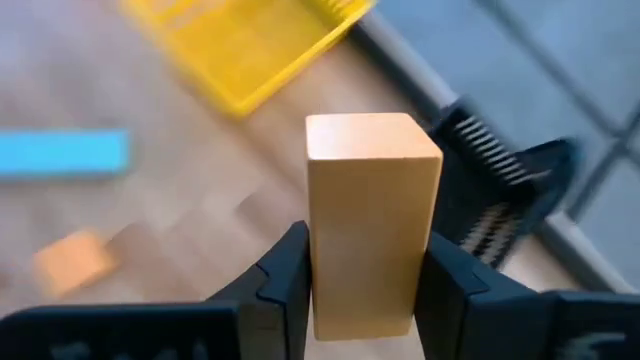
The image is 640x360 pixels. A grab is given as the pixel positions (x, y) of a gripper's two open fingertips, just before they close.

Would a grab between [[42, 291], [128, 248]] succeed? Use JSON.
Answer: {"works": true}

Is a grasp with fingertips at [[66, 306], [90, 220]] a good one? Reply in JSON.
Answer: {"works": true}

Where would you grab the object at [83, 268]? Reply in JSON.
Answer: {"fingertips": [[44, 283], [118, 240]]}

